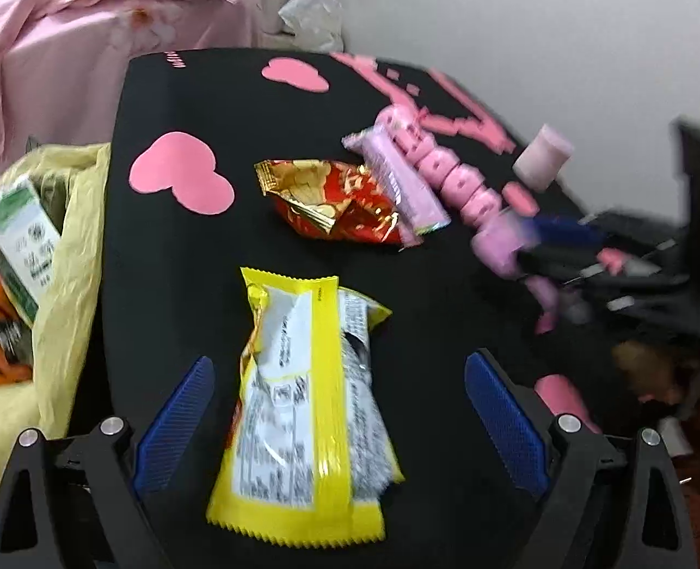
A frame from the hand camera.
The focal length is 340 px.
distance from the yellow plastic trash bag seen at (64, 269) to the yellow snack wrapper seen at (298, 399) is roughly 134 mm
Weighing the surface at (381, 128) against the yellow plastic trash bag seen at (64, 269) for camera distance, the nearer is the yellow plastic trash bag seen at (64, 269).
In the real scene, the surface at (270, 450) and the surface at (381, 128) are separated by 244 mm, point to point.
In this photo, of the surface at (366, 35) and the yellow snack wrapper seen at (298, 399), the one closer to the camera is the yellow snack wrapper seen at (298, 399).
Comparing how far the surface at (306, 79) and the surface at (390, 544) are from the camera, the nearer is the surface at (390, 544).
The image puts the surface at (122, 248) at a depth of 147 mm.
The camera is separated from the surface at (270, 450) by 102 mm.
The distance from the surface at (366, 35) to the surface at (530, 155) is 1475 mm.
